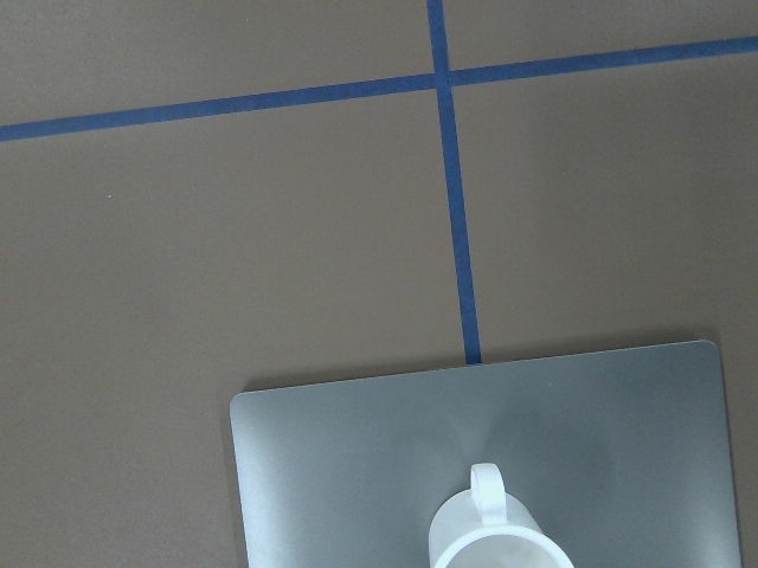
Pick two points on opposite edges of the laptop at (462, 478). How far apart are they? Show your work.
Actual size ≈ 30.1 cm
Edges: (240, 500), (729, 453)
Size in pixels = √((729 - 240)² + (500 - 453)²) = 491 px
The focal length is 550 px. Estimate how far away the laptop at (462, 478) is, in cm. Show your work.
Distance from the camera = focal length · actual size / size in pixels = 550 · 30.1 / 491 = 33.7 cm
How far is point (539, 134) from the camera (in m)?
0.342
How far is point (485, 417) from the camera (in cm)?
33.7
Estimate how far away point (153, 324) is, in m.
0.350
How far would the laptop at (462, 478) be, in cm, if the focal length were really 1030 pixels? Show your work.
Distance from the camera = focal length · actual size / size in pixels = 1030 · 30.1 / 491 = 63.1 cm
